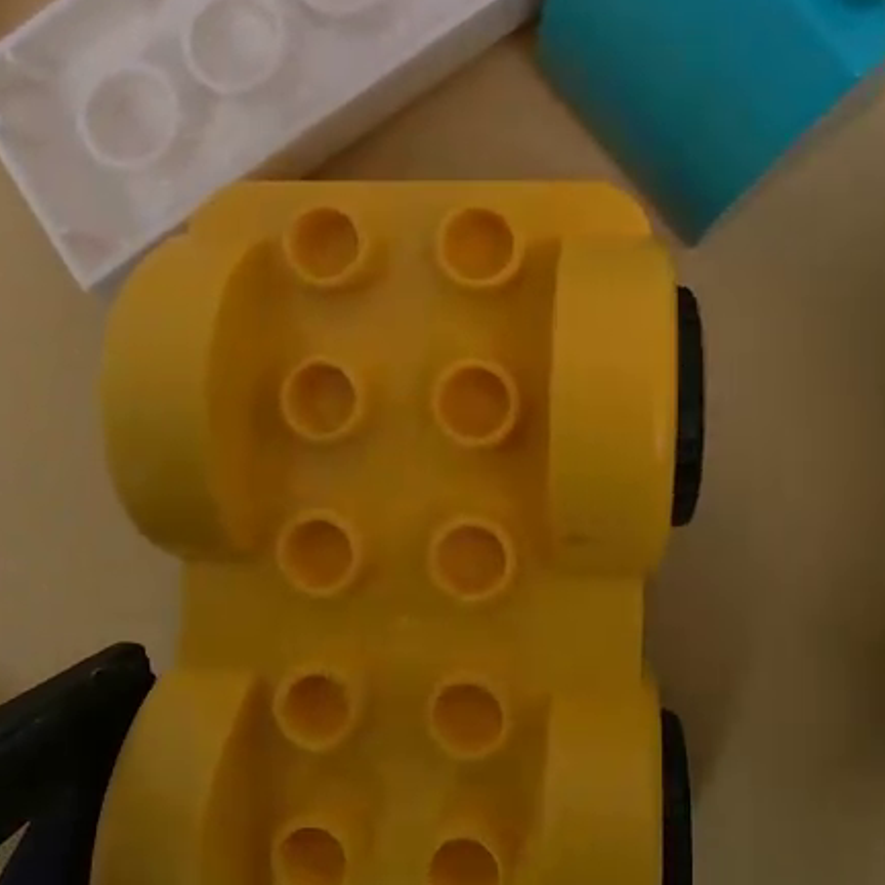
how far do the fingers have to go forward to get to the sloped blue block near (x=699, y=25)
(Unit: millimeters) 21 mm
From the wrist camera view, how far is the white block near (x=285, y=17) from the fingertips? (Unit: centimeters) 8.9 cm
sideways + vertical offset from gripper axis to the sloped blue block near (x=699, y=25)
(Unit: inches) Right 0.6 in; up 2.8 in
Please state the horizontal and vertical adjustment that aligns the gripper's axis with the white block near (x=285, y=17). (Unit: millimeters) Left 32 mm; up 72 mm
